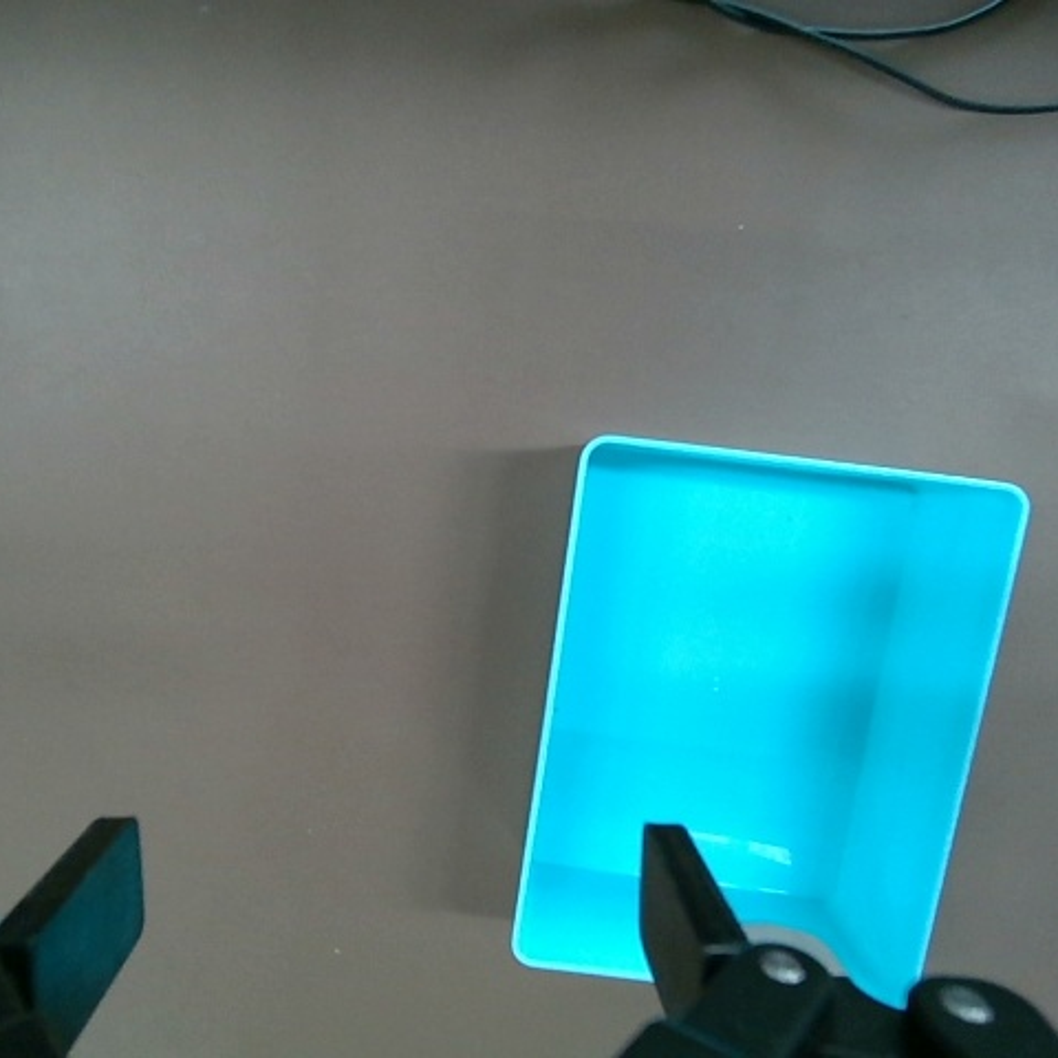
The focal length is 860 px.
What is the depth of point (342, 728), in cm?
59.9
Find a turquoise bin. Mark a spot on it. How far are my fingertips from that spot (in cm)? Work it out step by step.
Where the fingertips would meet: at (398, 843), depth ≈ 16.4 cm
Turquoise bin: at (781, 622), depth ≈ 56.9 cm
Ahead = object depth - fingertip depth = 56.9 - 16.4 = 40.5 cm
Right of the fingertips ≈ 22.9 cm
Down from the fingertips ≈ 0.1 cm
Straight-line distance = √(ahead² + right² + down²) = √(40.5² + 22.9² + 0.1²) = 46.5 cm
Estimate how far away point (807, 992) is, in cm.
9.9
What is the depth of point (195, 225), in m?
0.549
